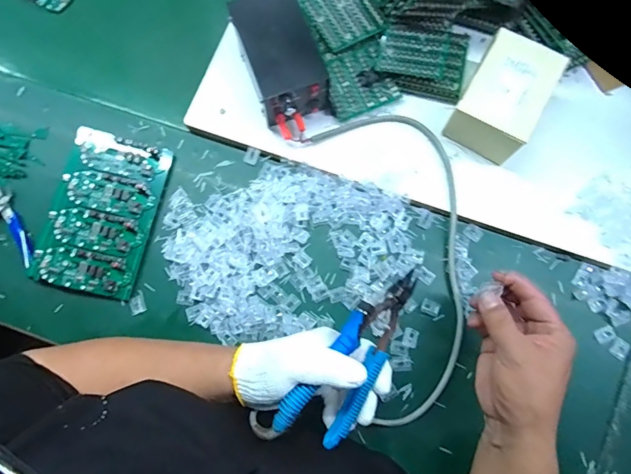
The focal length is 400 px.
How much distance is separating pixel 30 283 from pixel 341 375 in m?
0.390

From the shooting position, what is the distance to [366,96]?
1.677ft

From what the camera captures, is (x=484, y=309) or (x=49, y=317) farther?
(x=49, y=317)

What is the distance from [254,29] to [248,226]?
227 mm

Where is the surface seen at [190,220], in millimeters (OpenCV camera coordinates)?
(-152, -21, 494)

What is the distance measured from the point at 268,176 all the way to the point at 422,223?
20.0cm

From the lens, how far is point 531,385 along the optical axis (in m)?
0.337

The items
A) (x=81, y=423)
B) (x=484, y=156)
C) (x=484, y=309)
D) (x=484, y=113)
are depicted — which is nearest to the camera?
(x=81, y=423)

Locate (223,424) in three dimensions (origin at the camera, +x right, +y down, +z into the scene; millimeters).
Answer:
(-75, 154, 332)

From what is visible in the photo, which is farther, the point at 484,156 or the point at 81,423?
the point at 484,156

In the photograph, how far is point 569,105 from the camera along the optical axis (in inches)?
20.89

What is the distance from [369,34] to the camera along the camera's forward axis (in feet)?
1.717

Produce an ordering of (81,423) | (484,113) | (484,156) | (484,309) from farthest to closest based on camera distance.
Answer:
(484,156), (484,113), (484,309), (81,423)

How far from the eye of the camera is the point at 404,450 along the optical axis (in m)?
0.442

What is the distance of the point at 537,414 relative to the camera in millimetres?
336

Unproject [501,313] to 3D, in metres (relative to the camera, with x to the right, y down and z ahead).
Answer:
(0.171, 0.070, 0.372)

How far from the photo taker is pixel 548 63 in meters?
0.463

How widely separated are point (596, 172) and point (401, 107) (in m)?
0.256

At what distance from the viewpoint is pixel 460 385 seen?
17.91 inches

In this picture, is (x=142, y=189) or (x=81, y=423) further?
(x=142, y=189)

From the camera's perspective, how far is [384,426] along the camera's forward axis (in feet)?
1.472

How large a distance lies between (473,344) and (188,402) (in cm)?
31.1

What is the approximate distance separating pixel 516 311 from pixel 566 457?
19.2cm
